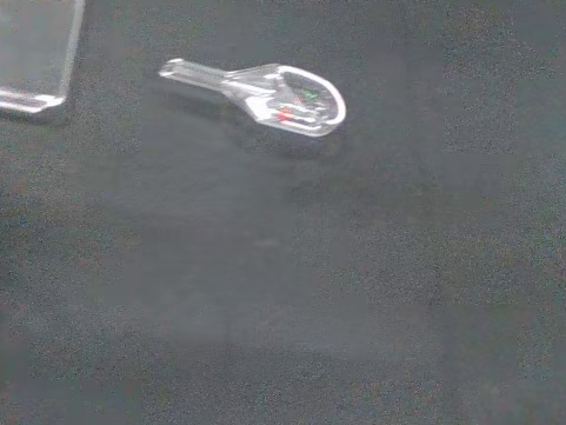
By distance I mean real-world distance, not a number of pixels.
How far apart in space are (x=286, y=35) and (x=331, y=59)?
0.108 feet

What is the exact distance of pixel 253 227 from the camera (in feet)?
1.261

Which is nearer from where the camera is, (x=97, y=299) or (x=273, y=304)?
(x=97, y=299)

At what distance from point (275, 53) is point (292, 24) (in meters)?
0.033

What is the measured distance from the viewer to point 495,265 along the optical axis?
419 millimetres

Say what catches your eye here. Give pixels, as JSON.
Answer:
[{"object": "clear scoop", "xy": [268, 95]}]

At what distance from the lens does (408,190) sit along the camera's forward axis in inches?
16.95

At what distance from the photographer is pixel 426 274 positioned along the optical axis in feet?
1.313

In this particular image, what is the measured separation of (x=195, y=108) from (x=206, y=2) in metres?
0.090

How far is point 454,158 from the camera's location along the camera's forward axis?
0.456 metres

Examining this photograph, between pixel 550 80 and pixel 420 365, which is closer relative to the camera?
pixel 420 365

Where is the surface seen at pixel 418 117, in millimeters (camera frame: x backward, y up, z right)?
(-466, 62, 88)

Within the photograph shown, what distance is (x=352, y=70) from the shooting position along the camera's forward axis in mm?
472

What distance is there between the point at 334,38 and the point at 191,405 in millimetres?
270

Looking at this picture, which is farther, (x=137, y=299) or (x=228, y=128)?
(x=228, y=128)

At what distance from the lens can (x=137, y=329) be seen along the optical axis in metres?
0.336

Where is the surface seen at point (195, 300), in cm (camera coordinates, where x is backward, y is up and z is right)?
(-35.2, -4.3, -4.3)

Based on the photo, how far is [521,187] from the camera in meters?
0.458
